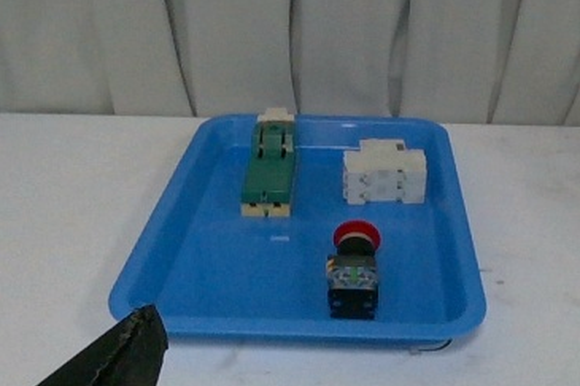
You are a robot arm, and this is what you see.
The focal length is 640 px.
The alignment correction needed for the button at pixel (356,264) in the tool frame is 1cm left and 22cm down.
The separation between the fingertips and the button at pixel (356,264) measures 37cm.
